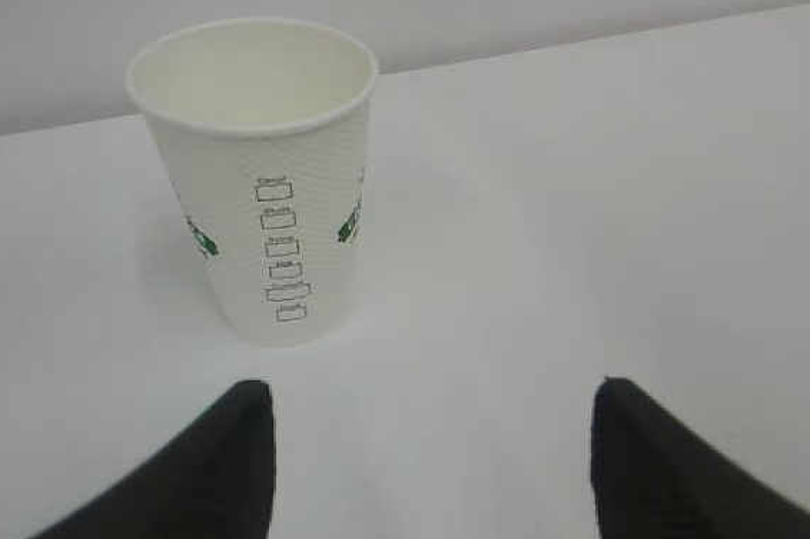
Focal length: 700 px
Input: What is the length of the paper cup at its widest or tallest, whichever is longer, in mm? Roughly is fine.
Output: 125 mm
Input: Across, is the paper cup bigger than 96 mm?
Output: no
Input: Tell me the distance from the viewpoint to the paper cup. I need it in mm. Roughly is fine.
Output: 302 mm
